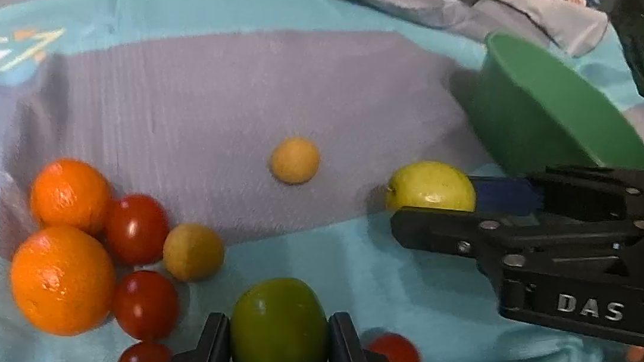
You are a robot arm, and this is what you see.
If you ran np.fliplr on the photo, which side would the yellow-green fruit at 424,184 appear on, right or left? left
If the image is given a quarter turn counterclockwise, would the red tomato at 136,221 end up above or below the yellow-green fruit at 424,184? below
